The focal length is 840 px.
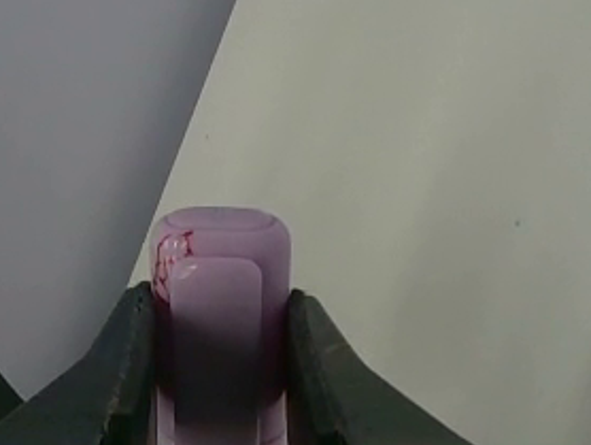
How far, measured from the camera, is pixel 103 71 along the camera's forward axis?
613 mm

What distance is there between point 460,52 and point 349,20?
9.9 cm

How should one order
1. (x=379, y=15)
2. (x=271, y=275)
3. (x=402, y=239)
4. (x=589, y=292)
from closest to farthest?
1. (x=271, y=275)
2. (x=589, y=292)
3. (x=402, y=239)
4. (x=379, y=15)

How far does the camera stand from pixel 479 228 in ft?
1.330

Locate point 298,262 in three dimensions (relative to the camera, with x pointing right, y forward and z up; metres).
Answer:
(0.001, 0.489, -0.023)

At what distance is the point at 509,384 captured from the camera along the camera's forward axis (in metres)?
0.369

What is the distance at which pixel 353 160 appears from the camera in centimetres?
48.2

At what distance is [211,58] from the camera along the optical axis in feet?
2.188

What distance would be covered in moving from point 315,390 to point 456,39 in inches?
14.97

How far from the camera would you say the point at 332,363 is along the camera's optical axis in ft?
0.359

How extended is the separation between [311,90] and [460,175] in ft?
0.466

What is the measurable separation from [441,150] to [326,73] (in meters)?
0.117

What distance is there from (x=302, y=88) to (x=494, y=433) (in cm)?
25.9

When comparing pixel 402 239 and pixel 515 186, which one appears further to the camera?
pixel 402 239

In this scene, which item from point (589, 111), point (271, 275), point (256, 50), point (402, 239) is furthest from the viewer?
point (256, 50)

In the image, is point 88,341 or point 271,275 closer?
point 271,275

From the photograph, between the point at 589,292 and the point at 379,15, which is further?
the point at 379,15

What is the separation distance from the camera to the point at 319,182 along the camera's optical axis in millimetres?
498

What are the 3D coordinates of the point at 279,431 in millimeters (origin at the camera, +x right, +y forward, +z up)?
(-3, 146, -36)

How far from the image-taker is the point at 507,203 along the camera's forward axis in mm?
397

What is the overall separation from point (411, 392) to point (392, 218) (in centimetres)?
9.4

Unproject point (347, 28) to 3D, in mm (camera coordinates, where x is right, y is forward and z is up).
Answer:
(32, 522, 121)

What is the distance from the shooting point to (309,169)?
508 mm
